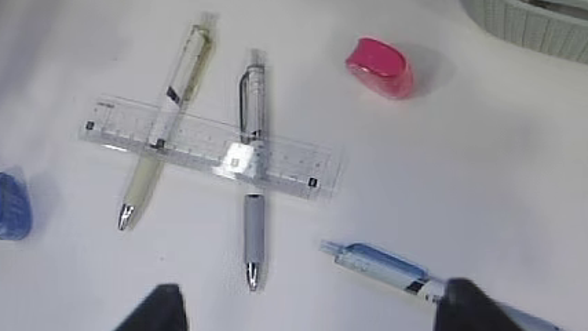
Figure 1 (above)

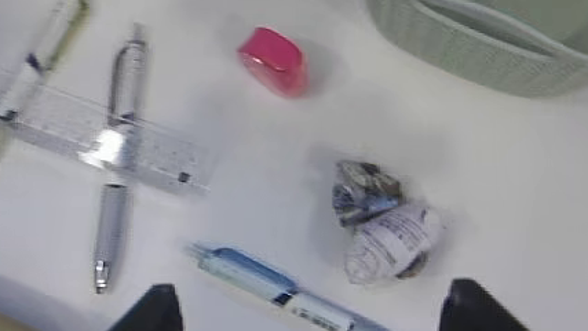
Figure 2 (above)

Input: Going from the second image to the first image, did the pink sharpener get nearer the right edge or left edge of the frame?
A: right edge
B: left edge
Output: A: right edge
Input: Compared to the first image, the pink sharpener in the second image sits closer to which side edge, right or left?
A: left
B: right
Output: A: left
